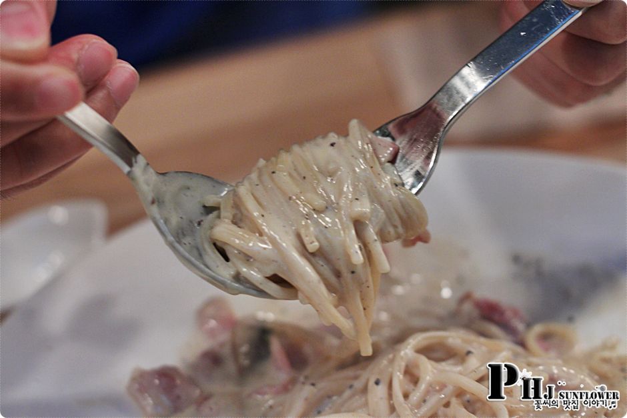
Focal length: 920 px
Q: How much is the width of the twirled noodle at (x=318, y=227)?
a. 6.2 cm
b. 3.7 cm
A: a.
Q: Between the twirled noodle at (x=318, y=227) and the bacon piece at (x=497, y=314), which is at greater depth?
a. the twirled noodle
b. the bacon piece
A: b.
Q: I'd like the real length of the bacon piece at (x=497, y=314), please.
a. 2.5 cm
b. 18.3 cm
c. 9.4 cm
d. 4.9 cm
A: a.
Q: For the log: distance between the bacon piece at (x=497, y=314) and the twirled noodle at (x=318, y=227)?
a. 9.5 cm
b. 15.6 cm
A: a.
